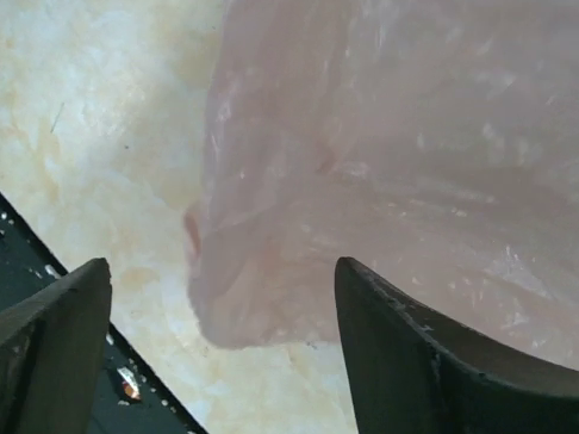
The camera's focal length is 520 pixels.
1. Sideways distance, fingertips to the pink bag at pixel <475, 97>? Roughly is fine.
5 inches to the right
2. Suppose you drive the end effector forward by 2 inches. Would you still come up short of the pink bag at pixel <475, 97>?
yes
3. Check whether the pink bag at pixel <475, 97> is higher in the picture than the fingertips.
yes
